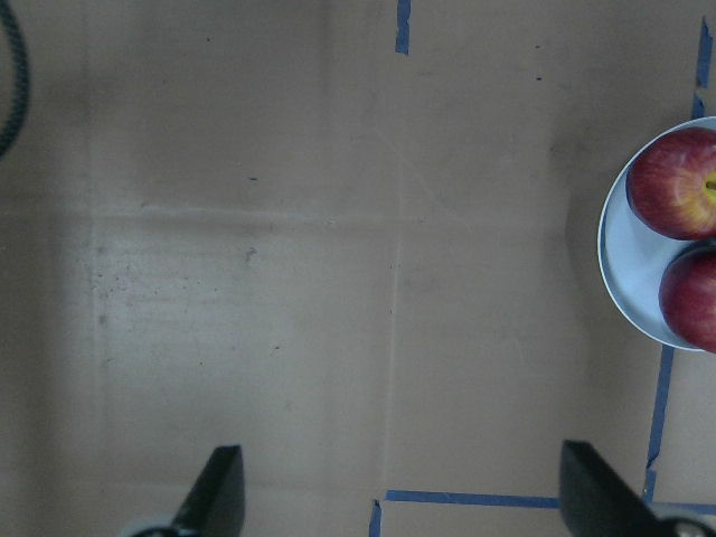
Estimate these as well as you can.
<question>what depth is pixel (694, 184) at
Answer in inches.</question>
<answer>Approximately 13.6 inches.</answer>
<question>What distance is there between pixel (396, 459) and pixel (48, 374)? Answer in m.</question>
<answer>Approximately 0.309 metres.</answer>
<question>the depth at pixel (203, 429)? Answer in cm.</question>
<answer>Approximately 44.8 centimetres.</answer>
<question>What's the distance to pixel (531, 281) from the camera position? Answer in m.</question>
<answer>Approximately 0.427 metres.</answer>
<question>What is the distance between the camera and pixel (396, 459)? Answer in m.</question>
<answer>Approximately 0.449 metres.</answer>
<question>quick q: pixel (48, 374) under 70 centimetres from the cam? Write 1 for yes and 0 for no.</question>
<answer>1</answer>
